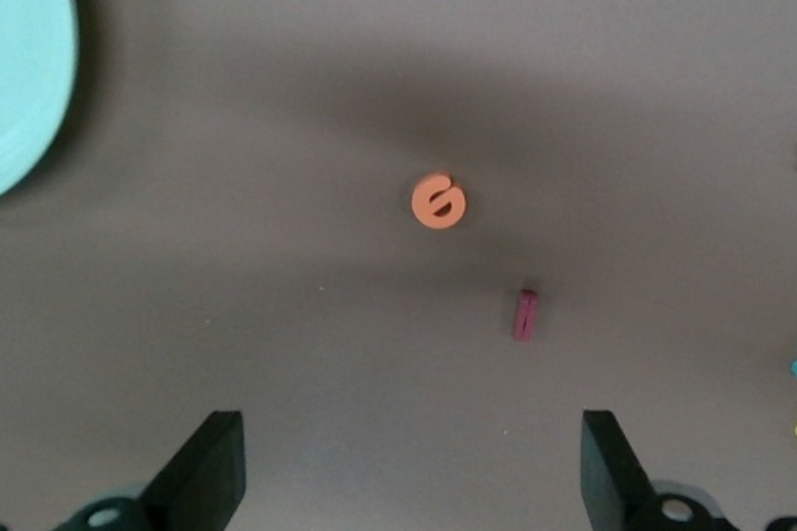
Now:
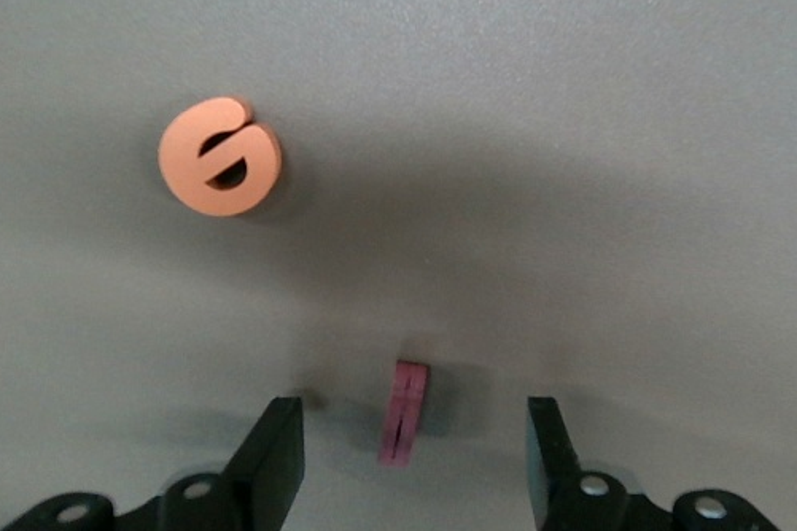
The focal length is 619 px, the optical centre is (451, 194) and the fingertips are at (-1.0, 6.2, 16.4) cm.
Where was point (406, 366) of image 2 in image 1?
[526, 294]
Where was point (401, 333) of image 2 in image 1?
[524, 275]
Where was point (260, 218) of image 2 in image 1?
[456, 226]
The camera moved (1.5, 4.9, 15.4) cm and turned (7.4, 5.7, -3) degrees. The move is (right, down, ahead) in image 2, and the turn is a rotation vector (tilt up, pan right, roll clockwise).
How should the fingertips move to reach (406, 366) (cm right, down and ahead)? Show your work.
In image 1: (526, 294)
Lens distortion: small
Corrected for the turn = (526, 294) rotated by (-7.4, -5.7, 3) degrees = (458, 380)
Disparity in x = 458 - 406 = 52 px
Pixels from centre = 458 - 451 = 7 px
Depth = (focal length · move right - pixels from centre · move ahead) / disparity = (619 · 1.5 - 7 · 15.4) / 52 = (928.5 - 107.8) / 52 = 820.7 / 52 = 15.8 cm
Right of the camera = (x - centre x) · depth / focal length = (406 - 451) · 15.8 / 619 = -1.1 cm
Down from the camera = (y - centre y) · depth / focal length = (366 - 194) · 15.8 / 619 = 4.4 cm
Offset = (right, down, depth) - fingertips = (-1.1, 4.4, 15.8) - (-1.0, 6.2, 16.4) = (-0.1, -1.8, -0.6) cm
Is that point where the fingertips would close? no
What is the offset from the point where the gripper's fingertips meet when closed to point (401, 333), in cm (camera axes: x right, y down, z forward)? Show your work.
In image 1: (524, 275)
Lens distortion: small
Corrected for the turn = (524, 275) rotated by (-7.4, -5.7, 3) degrees = (457, 360)
Disparity in x = 457 - 401 = 56 px
Pixels from centre = 457 - 451 = 6 px
Depth = (focal length · move right - pixels from centre · move ahead) / disparity = (619 · 1.5 - 6 · 15.4) / 56 = (928.5 - 92.4) / 56 = 836.1 / 56 = 14.9 cm
Right of the camera = (x - centre x) · depth / focal length = (401 - 451) · 14.9 / 619 = -1.2 cm
Down from the camera = (y - centre y) · depth / focal length = (333 - 194) · 14.9 / 619 = 3.3 cm
Offset = (right, down, depth) - fingertips = (-1.2, 3.3, 14.9) - (-1.0, 6.2, 16.4) = (-0.2, -2.9, -1.5) cm
Is that point where the fingertips would close? no
